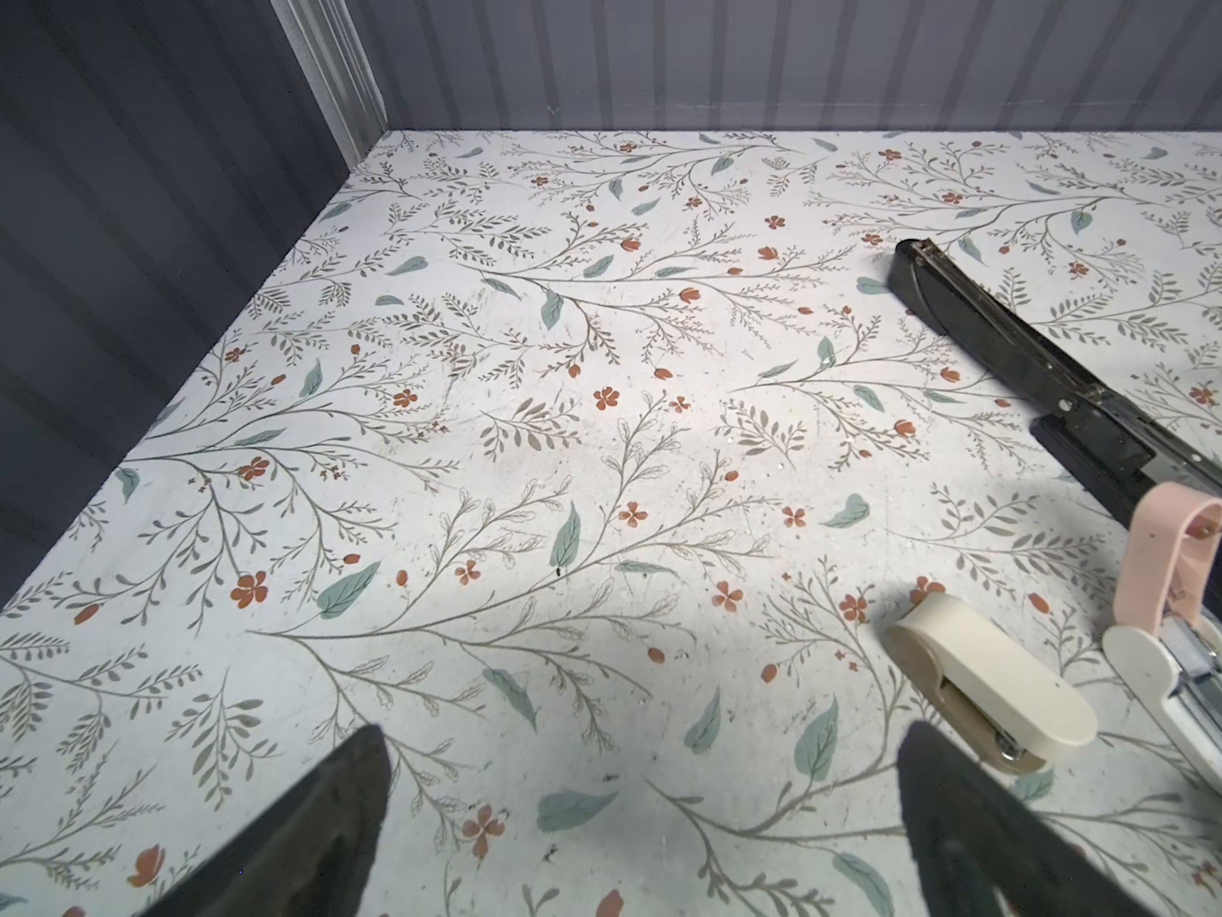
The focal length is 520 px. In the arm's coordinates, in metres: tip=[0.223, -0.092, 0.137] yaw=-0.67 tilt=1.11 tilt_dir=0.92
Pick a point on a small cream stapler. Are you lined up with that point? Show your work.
Small cream stapler: pixel (1019, 714)
Where the gripper would land if lowered vertically: (652, 818)
Error right in the picture ~ 0.129 m
Error up in the picture ~ 0.024 m
Picture right, in the arm's axes = (cos(yaw), sin(yaw)) = (cos(-0.67), sin(-0.67)) = (0.784, -0.621)
Picture up, in the arm's axes = (-sin(yaw), cos(yaw)) = (0.621, 0.784)
Move = error right * picture right + error up * picture up = 0.129 * (0.784, -0.621) + 0.024 * (0.621, 0.784) = (0.116, -0.061) m
New position = tip + move = (0.223, -0.092) + (0.116, -0.061) = (0.339, -0.153) m
Length of the move = sqrt(0.116**2 + (-0.061)**2) = 0.131 m
Lined up (within 0.02 m)? 0.131 >= 0.02, so no
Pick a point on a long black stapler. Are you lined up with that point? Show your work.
Long black stapler: pixel (1111, 453)
Where the gripper would land if lowered vertically: (652, 818)
Error right in the picture ~ 0.232 m
Error up in the picture ~ 0.138 m
Picture right, in the arm's axes = (cos(yaw), sin(yaw)) = (cos(-0.67), sin(-0.67)) = (0.784, -0.621)
Picture up, in the arm's axes = (-sin(yaw), cos(yaw)) = (0.621, 0.784)
Move = error right * picture right + error up * picture up = 0.232 * (0.784, -0.621) + 0.138 * (0.621, 0.784) = (0.268, -0.036) m
New position = tip + move = (0.223, -0.092) + (0.268, -0.036) = (0.491, -0.128) m
Length of the move = sqrt(0.268**2 + (-0.036)**2) = 0.270 m
Lined up (within 0.02 m)? 0.270 >= 0.02, so no
